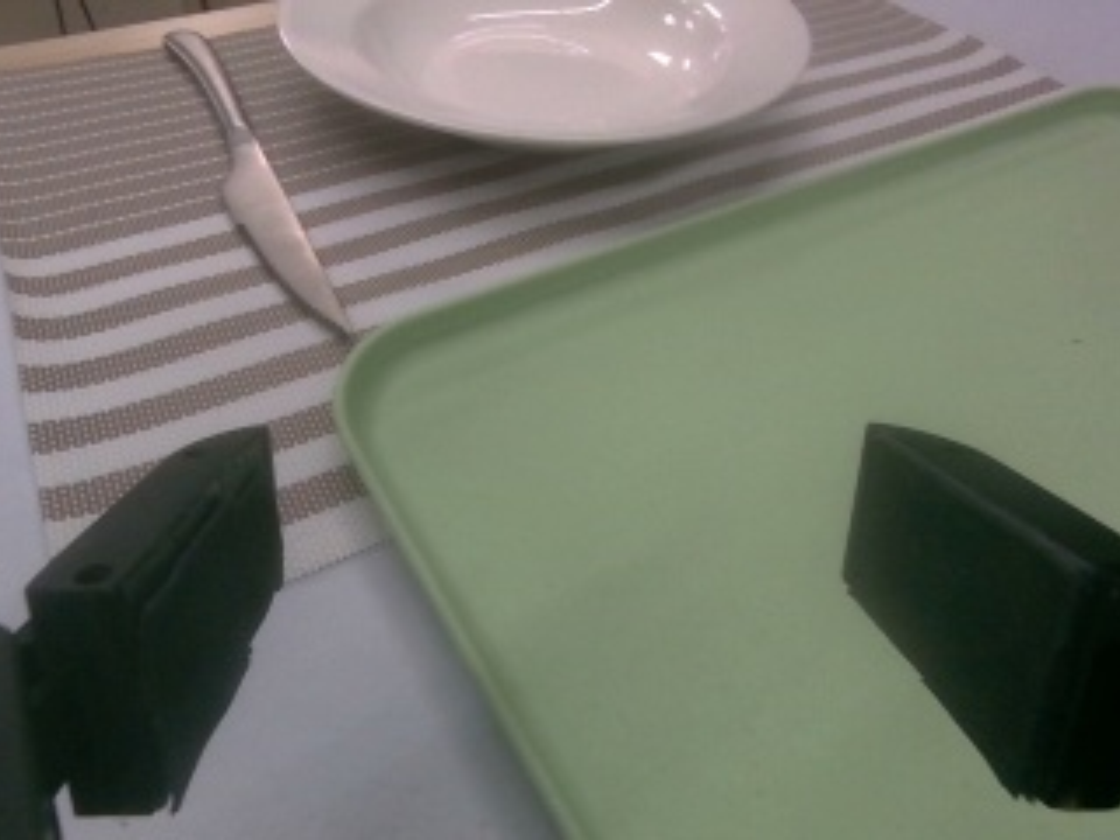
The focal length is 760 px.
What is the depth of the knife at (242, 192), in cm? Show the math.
Real size ~ 2.1 cm
Edge pixels: (224, 202), (274, 177)
Size in pixels = sqrt((274 - 224)**2 + (202 - 177)**2) = 56 px
Depth = focal length * real size / size in pixels = 760 * 2.1 / 56 = 28.5 cm
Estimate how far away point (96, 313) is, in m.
0.227
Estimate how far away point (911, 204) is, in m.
0.276
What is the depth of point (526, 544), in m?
0.179
